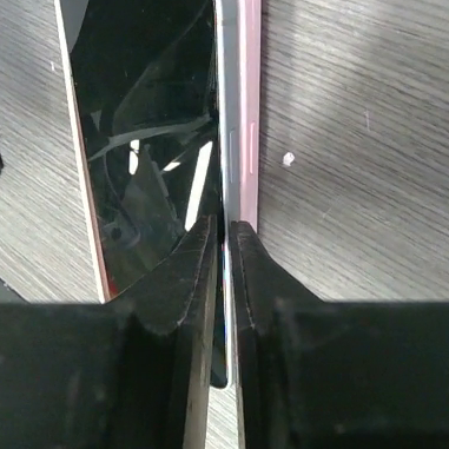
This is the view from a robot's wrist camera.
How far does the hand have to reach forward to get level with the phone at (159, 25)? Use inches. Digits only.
1.7
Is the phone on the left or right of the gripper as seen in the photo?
left
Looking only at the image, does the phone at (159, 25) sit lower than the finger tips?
no
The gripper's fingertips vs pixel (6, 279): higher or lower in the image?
higher
